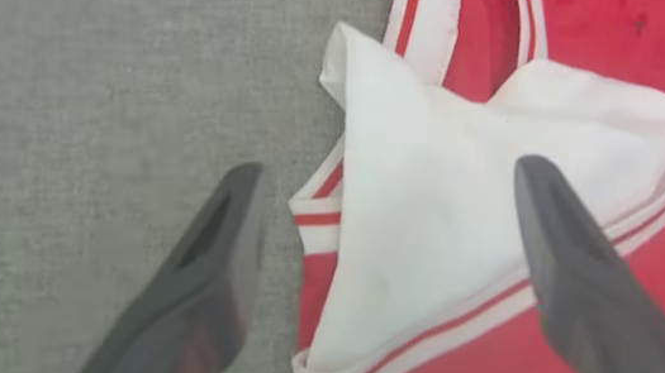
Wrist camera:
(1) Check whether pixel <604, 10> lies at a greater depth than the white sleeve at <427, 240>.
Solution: Yep.
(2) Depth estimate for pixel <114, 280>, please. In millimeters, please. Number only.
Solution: 194
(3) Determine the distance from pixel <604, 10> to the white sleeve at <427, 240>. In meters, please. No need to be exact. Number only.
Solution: 0.12
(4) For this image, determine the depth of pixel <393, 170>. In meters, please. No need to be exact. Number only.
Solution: 0.18
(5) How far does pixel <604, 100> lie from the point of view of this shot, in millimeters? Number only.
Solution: 192
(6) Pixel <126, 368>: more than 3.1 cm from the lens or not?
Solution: Yep.
